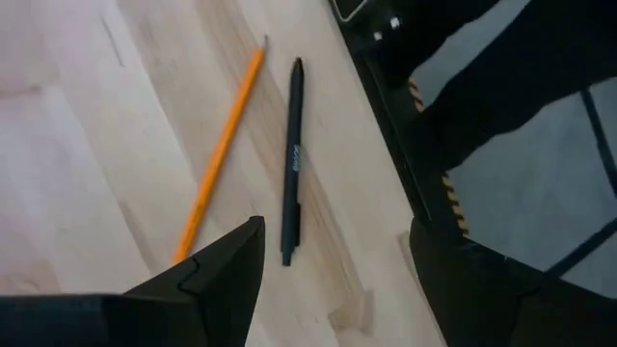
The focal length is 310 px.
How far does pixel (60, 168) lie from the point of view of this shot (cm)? about 17.6 centimetres
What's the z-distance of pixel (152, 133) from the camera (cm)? about 19.1 centimetres
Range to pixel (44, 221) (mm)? about 173 millimetres
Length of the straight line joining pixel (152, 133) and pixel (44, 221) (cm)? about 7.5 centimetres
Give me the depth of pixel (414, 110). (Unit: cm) about 24.7 centimetres
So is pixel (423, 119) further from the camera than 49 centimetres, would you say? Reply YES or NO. NO
